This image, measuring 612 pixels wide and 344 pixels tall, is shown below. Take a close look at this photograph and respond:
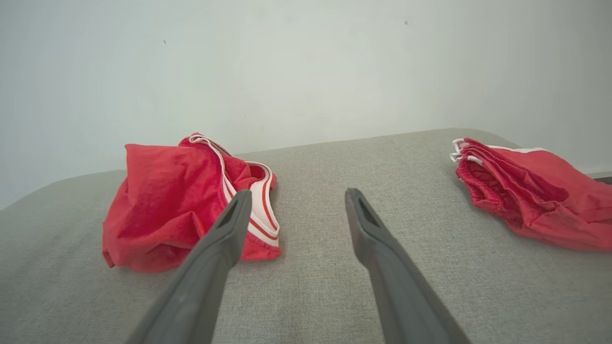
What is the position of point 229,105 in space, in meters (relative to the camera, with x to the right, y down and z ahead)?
(-0.208, -0.228, 0.627)

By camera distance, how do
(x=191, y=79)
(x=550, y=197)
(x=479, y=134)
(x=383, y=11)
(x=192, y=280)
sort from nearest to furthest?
1. (x=192, y=280)
2. (x=550, y=197)
3. (x=479, y=134)
4. (x=383, y=11)
5. (x=191, y=79)

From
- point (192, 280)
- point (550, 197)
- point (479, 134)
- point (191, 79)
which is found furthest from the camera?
point (191, 79)

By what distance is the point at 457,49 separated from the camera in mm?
549

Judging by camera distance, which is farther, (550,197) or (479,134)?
(479,134)

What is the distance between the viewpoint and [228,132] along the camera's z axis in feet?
2.179

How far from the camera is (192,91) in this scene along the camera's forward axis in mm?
609

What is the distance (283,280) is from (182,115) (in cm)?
60.9

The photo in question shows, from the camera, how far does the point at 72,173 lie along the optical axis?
73.7cm

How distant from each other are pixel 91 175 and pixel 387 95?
0.733 metres

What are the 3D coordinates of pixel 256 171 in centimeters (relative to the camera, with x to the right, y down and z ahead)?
(-6.5, -2.4, 30.2)

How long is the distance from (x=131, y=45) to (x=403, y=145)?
26.93 inches

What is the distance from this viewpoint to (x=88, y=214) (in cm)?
34.7

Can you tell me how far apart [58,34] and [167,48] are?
0.953 feet

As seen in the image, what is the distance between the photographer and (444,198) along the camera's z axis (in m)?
0.273

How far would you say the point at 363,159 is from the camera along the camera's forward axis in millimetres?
384

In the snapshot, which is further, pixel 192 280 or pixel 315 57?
pixel 315 57

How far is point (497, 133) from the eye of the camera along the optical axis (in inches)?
25.50

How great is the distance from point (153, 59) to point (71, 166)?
1.579 ft

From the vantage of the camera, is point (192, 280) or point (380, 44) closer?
point (192, 280)

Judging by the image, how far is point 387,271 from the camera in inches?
2.86

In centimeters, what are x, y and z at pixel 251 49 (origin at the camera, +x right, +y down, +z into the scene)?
(-13.3, -34.2, 56.0)

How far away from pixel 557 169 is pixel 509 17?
49.3cm
